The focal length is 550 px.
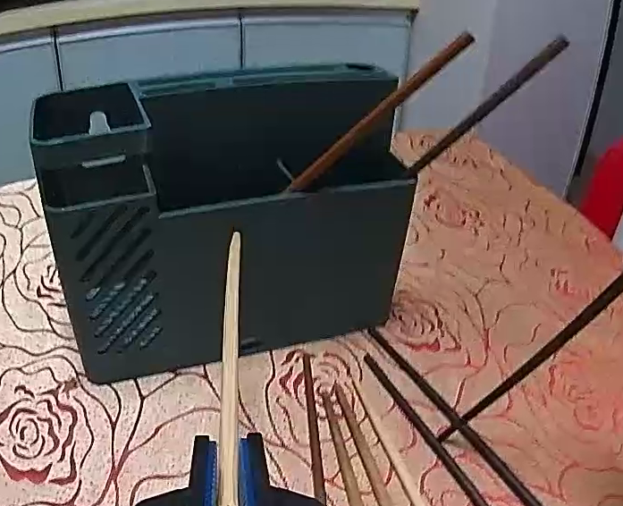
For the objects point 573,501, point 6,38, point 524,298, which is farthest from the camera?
point 6,38

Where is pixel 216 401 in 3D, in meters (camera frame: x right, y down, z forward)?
(-0.055, 0.088, 0.315)

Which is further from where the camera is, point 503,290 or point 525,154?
point 525,154

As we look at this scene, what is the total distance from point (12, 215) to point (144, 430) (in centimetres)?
29.5

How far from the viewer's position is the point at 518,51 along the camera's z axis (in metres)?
0.95

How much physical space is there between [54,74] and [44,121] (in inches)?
32.03

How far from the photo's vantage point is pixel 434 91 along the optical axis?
113.5cm

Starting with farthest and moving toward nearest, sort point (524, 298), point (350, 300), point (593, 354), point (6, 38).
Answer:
point (6, 38), point (524, 298), point (593, 354), point (350, 300)

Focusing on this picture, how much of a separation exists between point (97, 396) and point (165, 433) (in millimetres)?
53

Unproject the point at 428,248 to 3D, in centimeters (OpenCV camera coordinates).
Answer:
(10.1, -0.5, 47.0)

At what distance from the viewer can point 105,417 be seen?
0.970ft

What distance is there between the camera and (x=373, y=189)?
1.017 feet

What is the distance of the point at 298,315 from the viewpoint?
1.132 feet

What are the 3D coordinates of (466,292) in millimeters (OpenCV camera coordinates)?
(123, 29, 427)

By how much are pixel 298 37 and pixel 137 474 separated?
3.279ft

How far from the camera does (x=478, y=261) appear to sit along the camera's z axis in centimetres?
46.3

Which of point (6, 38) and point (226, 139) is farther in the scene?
point (6, 38)

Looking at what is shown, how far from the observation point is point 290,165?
33.0 cm

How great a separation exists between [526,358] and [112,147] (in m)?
0.30

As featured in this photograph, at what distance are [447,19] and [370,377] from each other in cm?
91.6

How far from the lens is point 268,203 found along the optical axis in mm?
287

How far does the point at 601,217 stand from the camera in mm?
934

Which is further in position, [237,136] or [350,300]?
[350,300]
